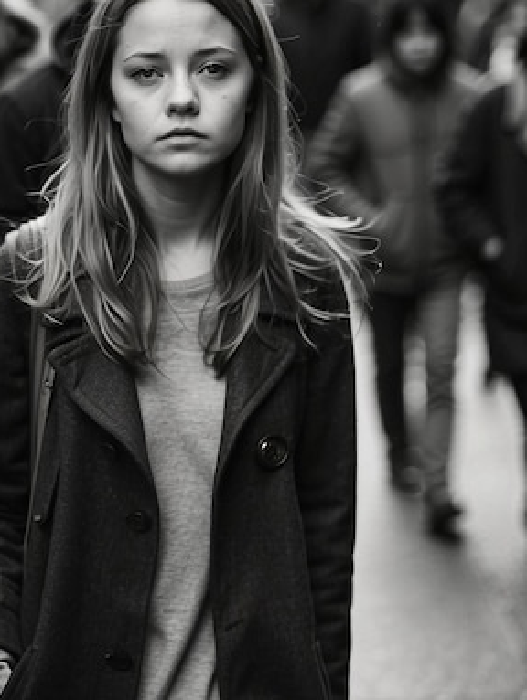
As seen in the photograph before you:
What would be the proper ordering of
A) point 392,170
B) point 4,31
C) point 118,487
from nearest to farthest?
1. point 118,487
2. point 4,31
3. point 392,170

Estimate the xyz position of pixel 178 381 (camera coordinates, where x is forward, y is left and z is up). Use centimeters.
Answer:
(242, 12, -4)

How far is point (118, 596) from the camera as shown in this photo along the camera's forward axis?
232cm

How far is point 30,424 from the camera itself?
8.12 feet

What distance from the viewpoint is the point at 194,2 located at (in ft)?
7.81

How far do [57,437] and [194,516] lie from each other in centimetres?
22

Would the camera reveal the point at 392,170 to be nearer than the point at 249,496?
No

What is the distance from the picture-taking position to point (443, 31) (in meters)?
7.10

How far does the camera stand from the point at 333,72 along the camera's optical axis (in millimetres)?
9929

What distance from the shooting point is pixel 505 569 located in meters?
6.20

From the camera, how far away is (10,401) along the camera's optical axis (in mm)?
2446

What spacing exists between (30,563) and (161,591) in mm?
190

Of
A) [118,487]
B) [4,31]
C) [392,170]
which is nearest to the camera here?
[118,487]

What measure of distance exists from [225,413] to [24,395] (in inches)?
12.2

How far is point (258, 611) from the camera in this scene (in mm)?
2350

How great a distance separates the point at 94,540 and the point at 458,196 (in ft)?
13.5

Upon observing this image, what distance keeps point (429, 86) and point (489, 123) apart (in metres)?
1.08

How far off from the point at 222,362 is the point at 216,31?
47cm

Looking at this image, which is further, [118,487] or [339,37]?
[339,37]

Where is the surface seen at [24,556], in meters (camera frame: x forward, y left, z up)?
(2.43, 0.34, -0.29)

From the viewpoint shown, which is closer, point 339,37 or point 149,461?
point 149,461

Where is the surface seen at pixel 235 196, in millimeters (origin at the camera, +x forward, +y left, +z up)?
(2521, 42, 229)

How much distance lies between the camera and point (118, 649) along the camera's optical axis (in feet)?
7.59
